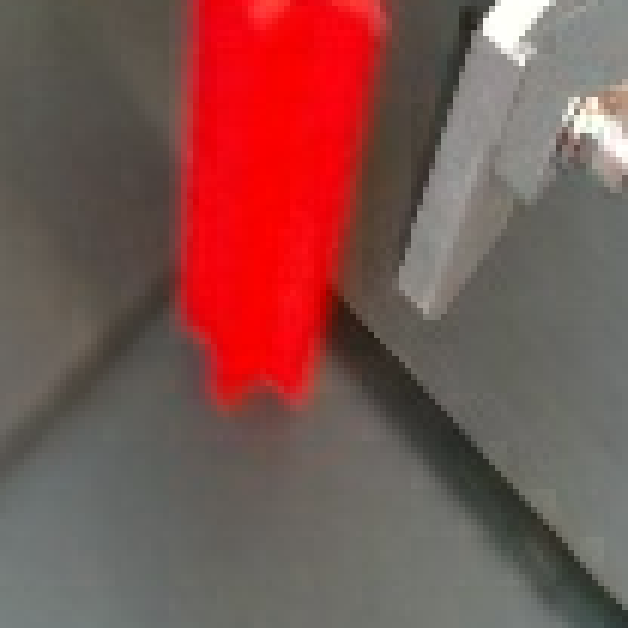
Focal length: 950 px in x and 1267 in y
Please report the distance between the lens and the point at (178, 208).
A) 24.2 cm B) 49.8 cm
A)
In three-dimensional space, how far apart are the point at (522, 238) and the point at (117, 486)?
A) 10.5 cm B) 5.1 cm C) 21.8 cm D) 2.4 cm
A)
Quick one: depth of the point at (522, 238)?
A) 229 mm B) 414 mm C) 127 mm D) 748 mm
A)
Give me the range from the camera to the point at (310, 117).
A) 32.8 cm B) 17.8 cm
B)
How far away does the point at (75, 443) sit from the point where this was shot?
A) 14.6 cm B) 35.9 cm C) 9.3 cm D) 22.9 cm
D)
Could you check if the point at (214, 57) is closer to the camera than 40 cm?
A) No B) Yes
B)
